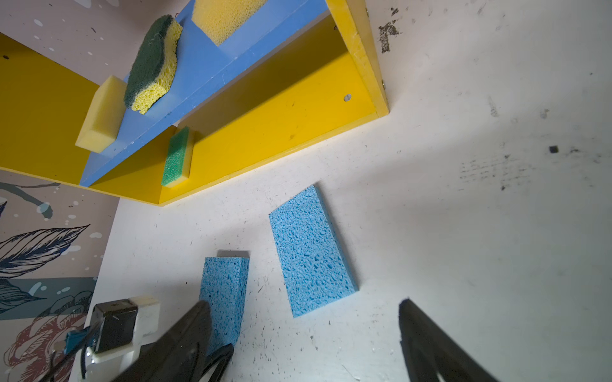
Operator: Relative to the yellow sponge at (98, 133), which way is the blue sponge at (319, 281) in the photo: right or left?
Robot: Right.
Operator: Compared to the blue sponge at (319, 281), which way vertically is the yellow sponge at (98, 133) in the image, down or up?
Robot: Up.
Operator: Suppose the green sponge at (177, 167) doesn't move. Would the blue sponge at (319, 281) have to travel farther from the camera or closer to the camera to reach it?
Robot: Farther.
